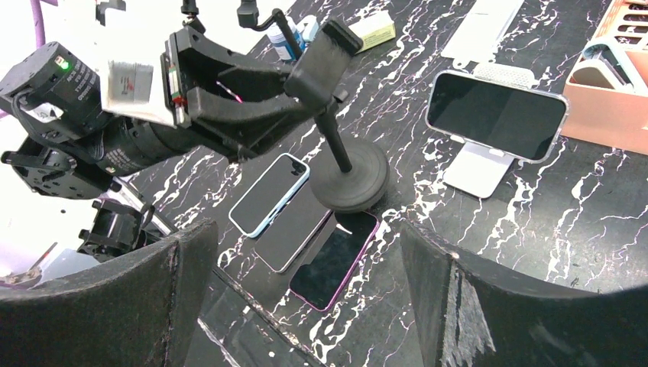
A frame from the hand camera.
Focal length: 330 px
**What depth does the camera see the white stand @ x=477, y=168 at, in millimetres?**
443 millimetres

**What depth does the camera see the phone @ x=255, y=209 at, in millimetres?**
548 millimetres

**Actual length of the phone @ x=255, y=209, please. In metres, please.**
0.151 metres

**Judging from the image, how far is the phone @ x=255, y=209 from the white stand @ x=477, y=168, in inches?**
13.5 inches

